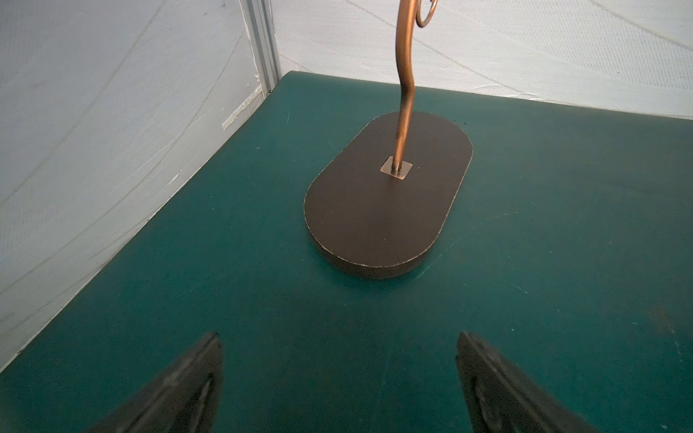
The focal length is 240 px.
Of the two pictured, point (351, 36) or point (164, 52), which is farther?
point (351, 36)

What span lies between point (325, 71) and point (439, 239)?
367 millimetres

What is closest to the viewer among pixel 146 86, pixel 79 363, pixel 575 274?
pixel 79 363

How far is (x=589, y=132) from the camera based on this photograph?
1.004 ft

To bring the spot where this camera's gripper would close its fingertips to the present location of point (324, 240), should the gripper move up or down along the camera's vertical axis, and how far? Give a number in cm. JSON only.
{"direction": "up", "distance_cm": 2.8}

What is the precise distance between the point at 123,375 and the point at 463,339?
0.659ft

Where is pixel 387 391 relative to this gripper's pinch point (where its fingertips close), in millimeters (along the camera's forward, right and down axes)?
(46, 26, 48)

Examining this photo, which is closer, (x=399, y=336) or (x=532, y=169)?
(x=399, y=336)

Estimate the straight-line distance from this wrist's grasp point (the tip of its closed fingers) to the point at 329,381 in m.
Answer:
0.07

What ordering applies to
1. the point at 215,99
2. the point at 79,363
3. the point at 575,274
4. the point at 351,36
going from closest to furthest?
the point at 79,363 < the point at 575,274 < the point at 215,99 < the point at 351,36

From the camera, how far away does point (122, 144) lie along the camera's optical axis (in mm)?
249

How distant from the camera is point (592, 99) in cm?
35.0

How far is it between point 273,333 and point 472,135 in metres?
0.31

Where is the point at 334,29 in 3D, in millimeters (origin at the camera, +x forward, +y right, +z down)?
(391, -14, -272)

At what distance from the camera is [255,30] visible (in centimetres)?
38.4

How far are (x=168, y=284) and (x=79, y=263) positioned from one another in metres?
0.12

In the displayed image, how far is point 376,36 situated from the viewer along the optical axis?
0.38 m

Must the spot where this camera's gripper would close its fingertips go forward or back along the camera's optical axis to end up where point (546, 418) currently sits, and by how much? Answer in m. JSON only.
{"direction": "back", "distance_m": 0.035}

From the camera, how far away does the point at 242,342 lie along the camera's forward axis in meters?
0.16

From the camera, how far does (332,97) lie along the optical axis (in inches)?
15.20

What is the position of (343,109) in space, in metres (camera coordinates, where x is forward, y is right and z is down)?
(0.362, 0.002, -0.141)

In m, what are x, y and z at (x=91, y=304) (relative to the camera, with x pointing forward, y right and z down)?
(0.183, -0.190, 0.067)

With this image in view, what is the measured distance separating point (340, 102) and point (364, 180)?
0.637 feet

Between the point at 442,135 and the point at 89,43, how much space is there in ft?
1.13

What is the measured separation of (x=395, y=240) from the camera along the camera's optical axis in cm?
18.5

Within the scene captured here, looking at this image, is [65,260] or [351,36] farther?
[351,36]

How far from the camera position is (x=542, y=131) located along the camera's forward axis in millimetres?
310
